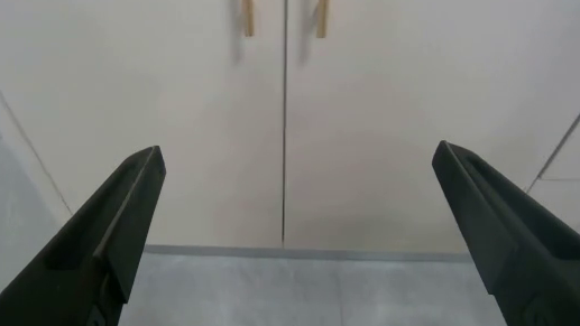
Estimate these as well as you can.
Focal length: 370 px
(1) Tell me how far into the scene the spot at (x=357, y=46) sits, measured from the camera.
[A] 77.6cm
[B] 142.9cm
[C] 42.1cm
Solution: C
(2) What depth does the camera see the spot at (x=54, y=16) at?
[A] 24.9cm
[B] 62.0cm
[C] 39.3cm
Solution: C
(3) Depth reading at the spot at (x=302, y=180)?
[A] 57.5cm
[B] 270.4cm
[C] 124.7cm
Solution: A
